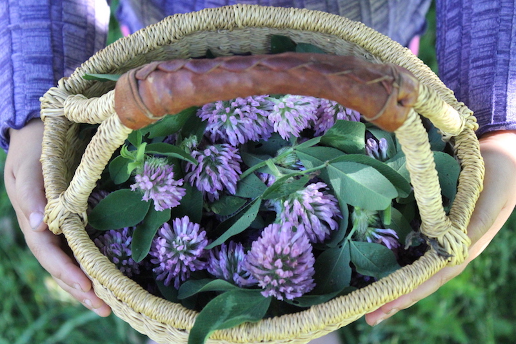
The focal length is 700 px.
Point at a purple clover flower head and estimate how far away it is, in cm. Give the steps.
Location: (282, 262)
Edges: (272, 223), (292, 299)
Size in the image = √((292 − 272)² + (299 − 223)²) = 79 px
Actual size ≈ 3.2 cm
Depth = focal length × actual size / size in the image = 700 × 3.2 / 79 = 28.4 cm
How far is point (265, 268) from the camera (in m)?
0.29
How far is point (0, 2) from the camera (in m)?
0.36
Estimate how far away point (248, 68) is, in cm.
24.5
